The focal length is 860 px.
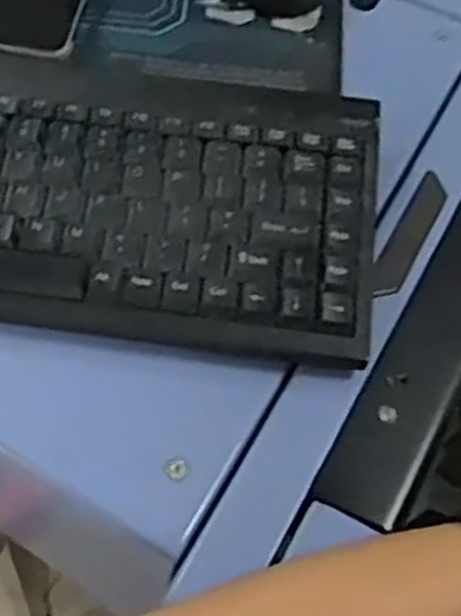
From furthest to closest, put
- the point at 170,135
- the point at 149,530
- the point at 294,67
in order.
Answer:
1. the point at 294,67
2. the point at 170,135
3. the point at 149,530

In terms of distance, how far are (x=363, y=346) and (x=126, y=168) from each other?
0.452ft

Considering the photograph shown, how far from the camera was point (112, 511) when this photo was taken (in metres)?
0.341

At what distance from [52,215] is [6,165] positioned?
3.6 cm

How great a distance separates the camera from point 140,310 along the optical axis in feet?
1.231

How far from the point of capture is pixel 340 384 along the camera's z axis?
383 mm

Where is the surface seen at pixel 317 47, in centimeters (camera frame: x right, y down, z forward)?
(4.6, -14.3, 50.8)

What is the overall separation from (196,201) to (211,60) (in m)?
0.126

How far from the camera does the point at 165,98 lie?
0.444m

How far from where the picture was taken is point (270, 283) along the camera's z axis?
38.5 centimetres

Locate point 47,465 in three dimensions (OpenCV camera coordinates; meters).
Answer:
(-0.077, 0.067, 0.352)

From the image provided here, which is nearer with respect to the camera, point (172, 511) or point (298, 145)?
point (172, 511)

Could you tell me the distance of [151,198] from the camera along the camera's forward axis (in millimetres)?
401

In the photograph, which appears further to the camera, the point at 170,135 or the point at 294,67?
the point at 294,67

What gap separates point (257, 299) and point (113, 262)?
6.6 centimetres

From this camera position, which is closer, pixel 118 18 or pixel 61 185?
pixel 61 185

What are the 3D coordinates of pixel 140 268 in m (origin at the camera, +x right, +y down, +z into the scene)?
(-0.040, -0.017, 0.383)

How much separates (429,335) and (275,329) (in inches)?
2.98

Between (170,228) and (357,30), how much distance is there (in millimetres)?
200

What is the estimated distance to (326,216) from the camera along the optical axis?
1.333ft

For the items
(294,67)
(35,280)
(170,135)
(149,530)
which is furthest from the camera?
(294,67)

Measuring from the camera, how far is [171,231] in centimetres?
39.4

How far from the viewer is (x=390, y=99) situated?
489 millimetres
